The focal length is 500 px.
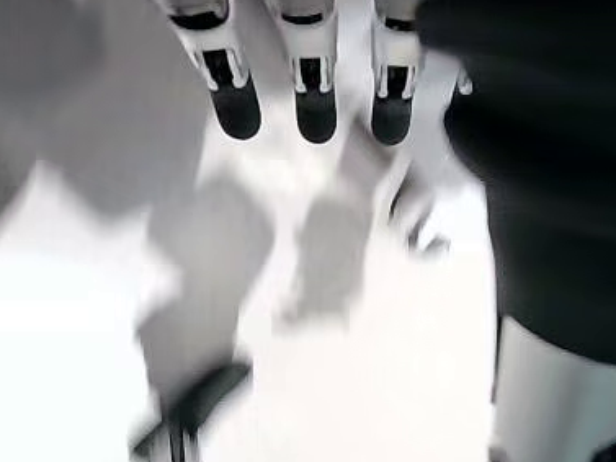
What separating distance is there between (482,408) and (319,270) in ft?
1.46

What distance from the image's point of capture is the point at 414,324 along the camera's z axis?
83.1cm

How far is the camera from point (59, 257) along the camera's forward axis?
642 millimetres

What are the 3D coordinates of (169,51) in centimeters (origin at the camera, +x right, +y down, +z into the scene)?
(-16.9, -21.7, 66.1)

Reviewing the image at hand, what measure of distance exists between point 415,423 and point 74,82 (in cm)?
72.8

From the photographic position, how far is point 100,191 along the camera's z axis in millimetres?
651

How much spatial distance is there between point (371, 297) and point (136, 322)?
0.35m

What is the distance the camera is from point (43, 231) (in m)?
0.63

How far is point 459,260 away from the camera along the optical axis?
845mm

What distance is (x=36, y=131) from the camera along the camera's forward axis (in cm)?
62.2

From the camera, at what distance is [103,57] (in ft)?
2.09

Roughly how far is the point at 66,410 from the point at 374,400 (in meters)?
0.46

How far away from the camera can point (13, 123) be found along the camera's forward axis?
2.014 feet

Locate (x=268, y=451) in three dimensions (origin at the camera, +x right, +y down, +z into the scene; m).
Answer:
(-0.063, 0.349, 0.775)

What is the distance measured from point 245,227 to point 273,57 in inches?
8.94

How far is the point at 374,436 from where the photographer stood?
0.84 metres

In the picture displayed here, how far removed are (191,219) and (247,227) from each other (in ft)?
0.25

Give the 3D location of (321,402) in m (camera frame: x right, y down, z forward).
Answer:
(0.020, 0.278, 0.793)
